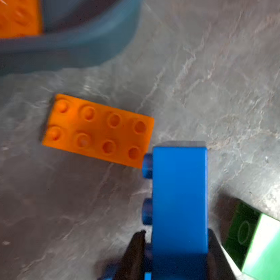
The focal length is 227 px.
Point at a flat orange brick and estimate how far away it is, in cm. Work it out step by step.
Position in the image: (99, 130)
Edges: (48, 118), (149, 144)
Apparent size = √((149 − 48)² + (144 − 118)²) = 104 px
Physical size ≈ 6.5 cm
Distance = focal length × physical size / apparent size = 227 × 6.5 / 104 = 14.2 cm
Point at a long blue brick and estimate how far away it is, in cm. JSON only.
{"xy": [179, 190], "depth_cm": 7.9}
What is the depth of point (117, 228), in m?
0.147
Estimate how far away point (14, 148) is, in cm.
14.7
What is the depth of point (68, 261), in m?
0.142
